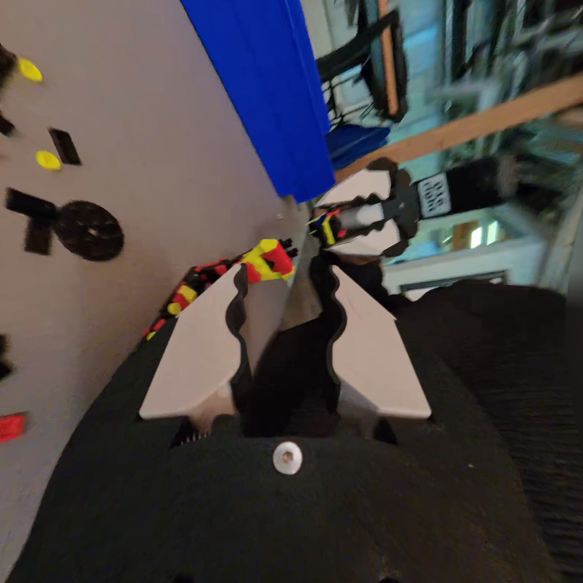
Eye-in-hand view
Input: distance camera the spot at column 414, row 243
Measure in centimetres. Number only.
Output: 419.6
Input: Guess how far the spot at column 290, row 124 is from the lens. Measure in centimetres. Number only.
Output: 33.2
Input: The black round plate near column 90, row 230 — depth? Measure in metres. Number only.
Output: 0.130
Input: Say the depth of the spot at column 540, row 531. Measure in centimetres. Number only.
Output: 13.2
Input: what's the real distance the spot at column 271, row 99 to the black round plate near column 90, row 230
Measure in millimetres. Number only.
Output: 291
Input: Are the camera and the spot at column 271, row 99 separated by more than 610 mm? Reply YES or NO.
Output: NO
